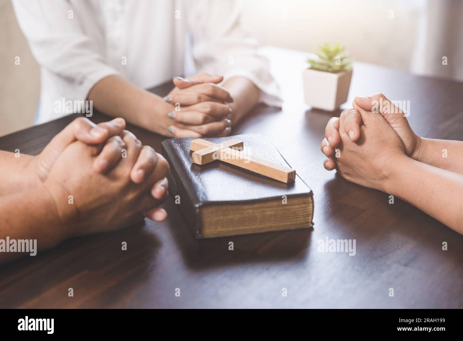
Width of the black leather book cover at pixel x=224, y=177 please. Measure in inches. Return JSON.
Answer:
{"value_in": 5.4}
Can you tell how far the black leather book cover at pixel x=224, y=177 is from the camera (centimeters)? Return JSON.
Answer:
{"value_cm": 71.0}
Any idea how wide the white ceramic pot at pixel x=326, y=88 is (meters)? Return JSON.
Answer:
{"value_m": 0.070}
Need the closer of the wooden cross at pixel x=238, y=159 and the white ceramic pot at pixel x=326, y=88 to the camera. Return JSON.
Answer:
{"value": "wooden cross"}
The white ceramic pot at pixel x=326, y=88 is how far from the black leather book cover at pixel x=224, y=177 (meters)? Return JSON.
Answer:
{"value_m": 0.406}
